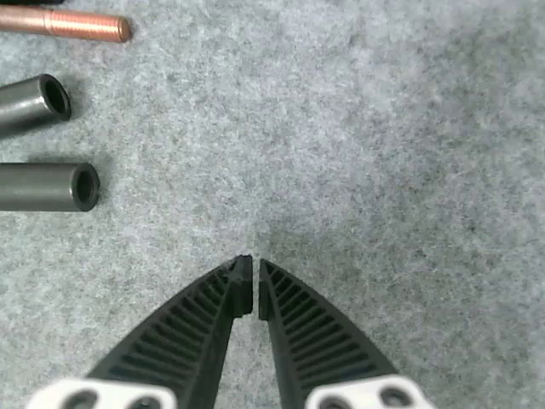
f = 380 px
Quick check: how far is the surface at (204, 131) from the surface at (103, 142) in cm? 3.9 cm.
Estimate the distance that separates the surface at (400, 77) and the surface at (470, 176). (in cm) 4.4 cm.
What distance is the surface at (501, 110) from the camera at in cm? 13.8 cm.
In this photo, does the surface at (103, 142) lie less than 6 cm from the point the shot was taken from? No.
How far does the camera sit from the surface at (470, 176) in cm? 13.7 cm.
What is the Euclidean distance between the surface at (501, 110) and the surface at (218, 127) in cm? 10.3 cm.
